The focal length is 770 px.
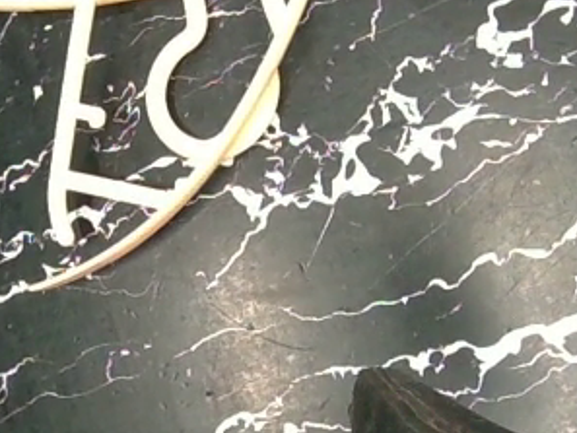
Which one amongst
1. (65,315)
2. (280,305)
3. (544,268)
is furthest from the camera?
(65,315)

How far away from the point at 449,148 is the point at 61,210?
0.185 metres

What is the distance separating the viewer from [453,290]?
35.3 cm

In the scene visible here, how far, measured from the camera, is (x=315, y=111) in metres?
0.371

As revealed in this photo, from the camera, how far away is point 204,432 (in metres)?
0.373

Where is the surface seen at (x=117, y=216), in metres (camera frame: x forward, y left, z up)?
(0.390, 0.088, 0.000)

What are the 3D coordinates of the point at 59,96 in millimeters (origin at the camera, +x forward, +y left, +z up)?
(400, 121, 64)

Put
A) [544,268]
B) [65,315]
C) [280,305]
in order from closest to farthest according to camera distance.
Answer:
1. [544,268]
2. [280,305]
3. [65,315]

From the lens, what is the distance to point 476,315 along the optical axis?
35.1 cm

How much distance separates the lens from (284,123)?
374 millimetres

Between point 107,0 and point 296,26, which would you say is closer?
point 296,26

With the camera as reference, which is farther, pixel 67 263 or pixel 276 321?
pixel 67 263

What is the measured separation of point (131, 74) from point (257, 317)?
0.139 m

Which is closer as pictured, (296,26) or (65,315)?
(296,26)

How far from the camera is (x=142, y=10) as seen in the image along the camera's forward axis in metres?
0.392

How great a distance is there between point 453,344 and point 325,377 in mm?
60

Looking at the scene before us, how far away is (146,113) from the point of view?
0.389m

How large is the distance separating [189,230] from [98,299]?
0.062 m

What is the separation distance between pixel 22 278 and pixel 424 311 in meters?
0.210

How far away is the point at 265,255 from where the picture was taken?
372 mm

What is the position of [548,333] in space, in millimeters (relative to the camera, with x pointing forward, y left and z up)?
(344, -111, -51)

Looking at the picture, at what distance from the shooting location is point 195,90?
38.4cm

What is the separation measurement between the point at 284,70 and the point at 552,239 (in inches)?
5.61
